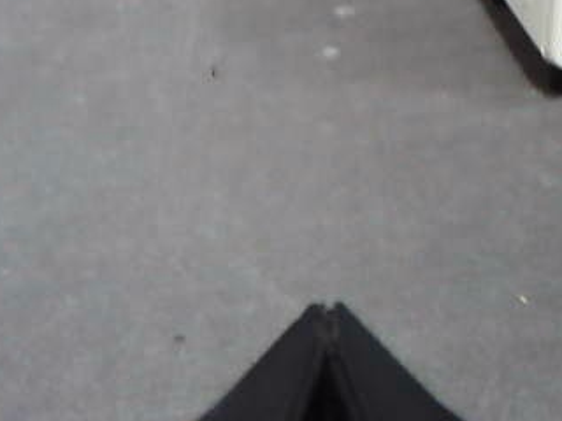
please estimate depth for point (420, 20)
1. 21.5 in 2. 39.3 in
1. 21.5 in
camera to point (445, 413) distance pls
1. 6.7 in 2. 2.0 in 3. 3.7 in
3. 3.7 in
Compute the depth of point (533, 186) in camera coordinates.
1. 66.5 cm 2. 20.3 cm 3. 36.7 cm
3. 36.7 cm
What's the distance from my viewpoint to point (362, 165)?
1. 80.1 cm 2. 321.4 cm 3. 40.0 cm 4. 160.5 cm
3. 40.0 cm
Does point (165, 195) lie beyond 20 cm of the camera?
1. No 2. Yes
2. Yes
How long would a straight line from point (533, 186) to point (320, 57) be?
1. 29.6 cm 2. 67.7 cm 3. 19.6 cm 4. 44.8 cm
3. 19.6 cm
